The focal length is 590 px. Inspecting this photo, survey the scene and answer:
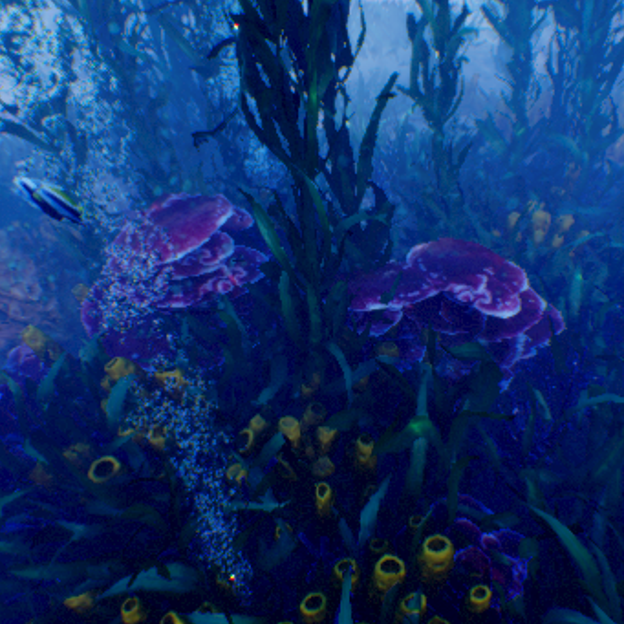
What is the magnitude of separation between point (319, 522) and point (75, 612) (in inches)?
56.2

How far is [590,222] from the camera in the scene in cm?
707

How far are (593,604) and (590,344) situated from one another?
274cm

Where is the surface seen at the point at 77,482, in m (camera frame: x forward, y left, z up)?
(3.75, 1.46, -1.06)

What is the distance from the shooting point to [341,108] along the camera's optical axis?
10993 millimetres

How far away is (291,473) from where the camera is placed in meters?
3.57

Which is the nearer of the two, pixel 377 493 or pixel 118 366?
pixel 377 493

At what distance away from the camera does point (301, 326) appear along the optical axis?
157 inches

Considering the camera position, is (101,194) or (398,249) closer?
(398,249)

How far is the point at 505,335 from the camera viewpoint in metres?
4.31

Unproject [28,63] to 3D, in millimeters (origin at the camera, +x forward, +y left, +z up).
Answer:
(5416, 2563, 2262)

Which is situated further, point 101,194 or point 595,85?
point 101,194

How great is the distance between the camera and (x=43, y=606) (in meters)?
3.79

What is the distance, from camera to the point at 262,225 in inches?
138

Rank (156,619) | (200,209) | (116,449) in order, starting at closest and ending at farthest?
(156,619), (116,449), (200,209)

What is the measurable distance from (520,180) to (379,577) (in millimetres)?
5401

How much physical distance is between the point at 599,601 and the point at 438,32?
4.39 m

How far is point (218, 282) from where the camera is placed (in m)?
4.75

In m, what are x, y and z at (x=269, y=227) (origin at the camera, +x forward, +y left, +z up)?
(3.48, 0.24, 0.50)

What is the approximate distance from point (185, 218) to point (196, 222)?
0.58 ft

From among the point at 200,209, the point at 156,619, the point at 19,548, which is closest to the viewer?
the point at 156,619

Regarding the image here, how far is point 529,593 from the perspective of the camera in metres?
3.36

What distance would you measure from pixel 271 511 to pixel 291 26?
2.86 m
